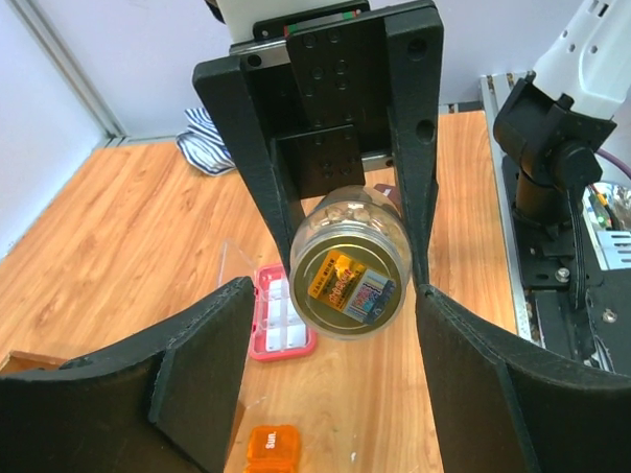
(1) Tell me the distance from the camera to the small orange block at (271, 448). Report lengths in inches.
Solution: That's 12.8 inches.
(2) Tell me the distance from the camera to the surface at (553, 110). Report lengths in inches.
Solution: That's 12.6 inches.
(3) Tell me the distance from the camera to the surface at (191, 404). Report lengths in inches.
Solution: That's 3.8 inches.
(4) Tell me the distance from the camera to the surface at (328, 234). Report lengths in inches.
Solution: That's 5.4 inches.
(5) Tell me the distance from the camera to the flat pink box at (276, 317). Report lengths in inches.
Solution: That's 16.9 inches.
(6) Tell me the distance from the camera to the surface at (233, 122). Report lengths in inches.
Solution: That's 6.7 inches.
